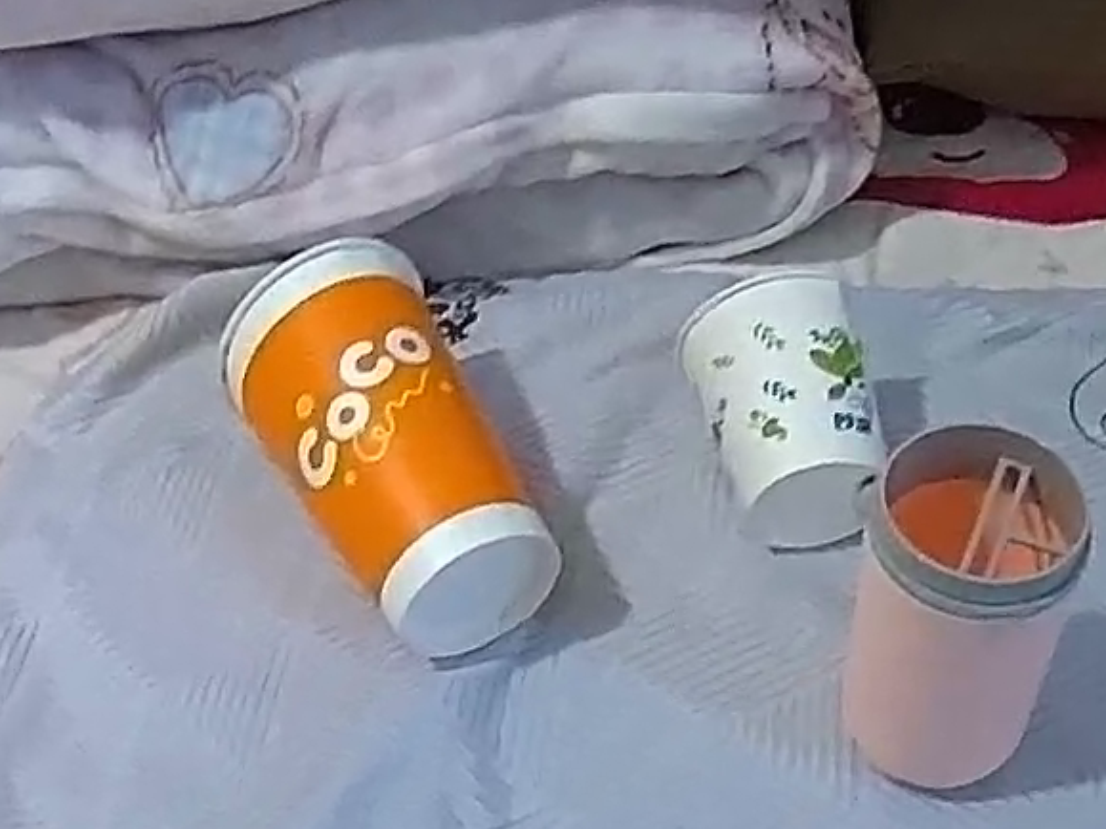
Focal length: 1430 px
[request] If a flashlight at the orange paper cup at column 392, row 474 were aimed straight at the small white cup at column 784, row 413, which way across the photo would its beam point, left or right? Format: JSON
[reply] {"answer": "right"}
[request] If the small white cup at column 784, row 413 slid steadily leftward across the picture while the orange paper cup at column 392, row 474 stayed put, would their side-to-side gap shrink at first? Format: JSON
[reply] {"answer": "yes"}
